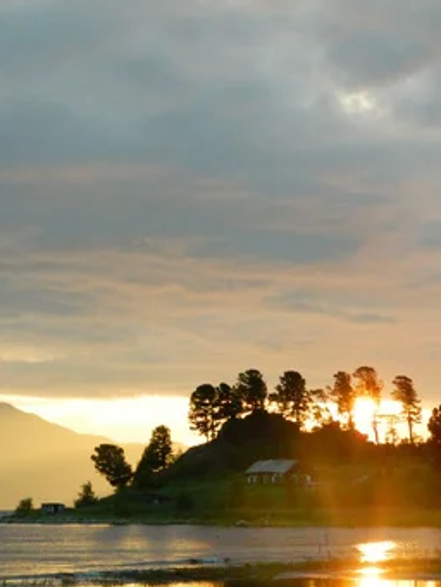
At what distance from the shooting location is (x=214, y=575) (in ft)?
180

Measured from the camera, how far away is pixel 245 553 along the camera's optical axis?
77416 millimetres

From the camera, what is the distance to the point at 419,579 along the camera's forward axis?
2013 inches

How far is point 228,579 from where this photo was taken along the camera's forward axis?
5258 cm

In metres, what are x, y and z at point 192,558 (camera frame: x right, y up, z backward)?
(-1.83, -16.96, -70.66)

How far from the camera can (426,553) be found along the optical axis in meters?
71.4

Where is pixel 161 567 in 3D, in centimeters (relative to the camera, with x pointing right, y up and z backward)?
(-341, -1570, -6325)

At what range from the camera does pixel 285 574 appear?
55.7 metres

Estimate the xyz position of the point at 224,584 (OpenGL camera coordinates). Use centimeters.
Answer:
(18, -1303, -4954)

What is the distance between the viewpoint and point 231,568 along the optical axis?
5914cm

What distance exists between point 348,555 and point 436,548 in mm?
8916

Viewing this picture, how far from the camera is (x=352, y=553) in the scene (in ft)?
250

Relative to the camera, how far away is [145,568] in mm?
61959
